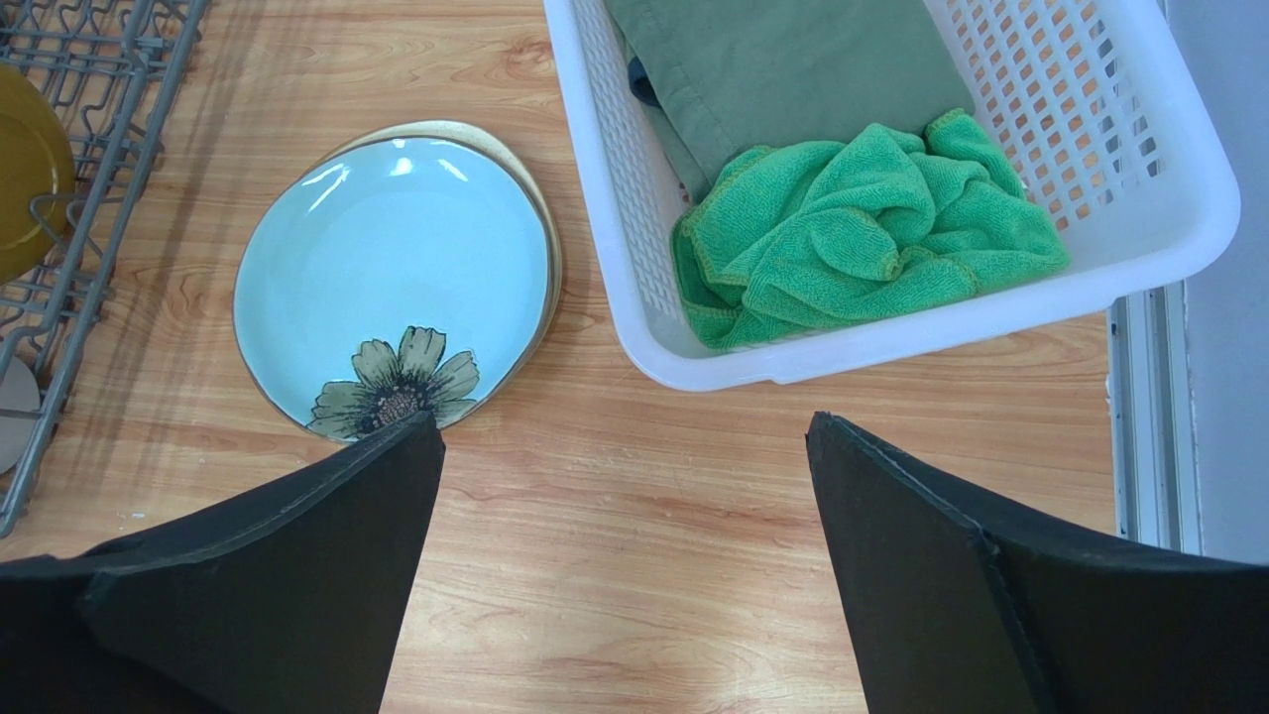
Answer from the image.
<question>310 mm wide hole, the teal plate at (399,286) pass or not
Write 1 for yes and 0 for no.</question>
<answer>1</answer>
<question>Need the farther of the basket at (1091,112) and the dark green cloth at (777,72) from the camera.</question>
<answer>the dark green cloth</answer>
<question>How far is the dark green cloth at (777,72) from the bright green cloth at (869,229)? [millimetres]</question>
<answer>~132 mm</answer>
